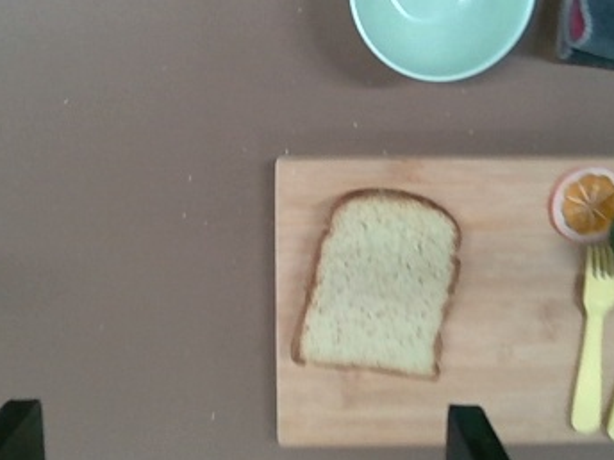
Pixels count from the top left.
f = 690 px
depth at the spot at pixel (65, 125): 0.50 m
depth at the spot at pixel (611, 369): 0.56 m
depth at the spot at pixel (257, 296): 0.55 m
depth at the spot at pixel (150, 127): 0.51 m
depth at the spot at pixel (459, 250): 0.53 m
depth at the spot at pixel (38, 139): 0.51 m
